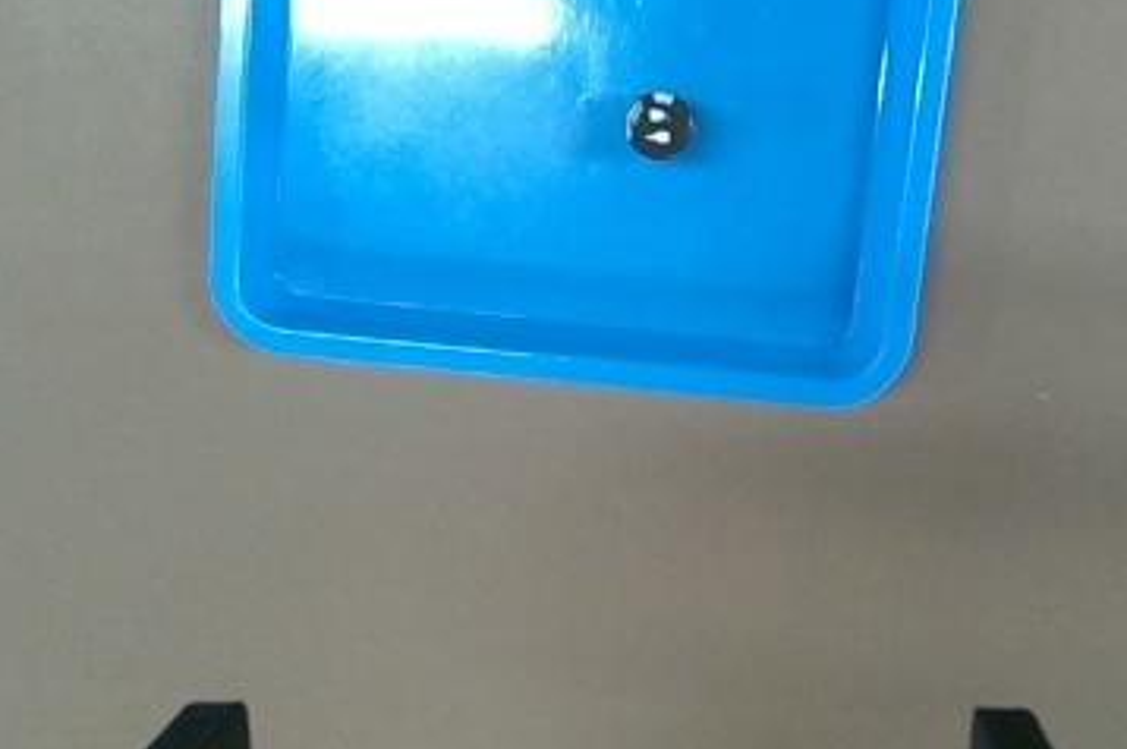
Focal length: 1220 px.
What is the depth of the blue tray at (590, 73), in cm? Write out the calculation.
Physical size ≈ 33.4 cm
Edges: (220, 54), (940, 130)
Size in pixels = √((940 - 220)² + (130 - 54)²) = 724 px
Depth = focal length · physical size / size in pixels = 1220 · 33.4 / 724 = 56.3 cm
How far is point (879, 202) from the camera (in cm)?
59.2
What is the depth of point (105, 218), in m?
0.590
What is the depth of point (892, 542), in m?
0.630
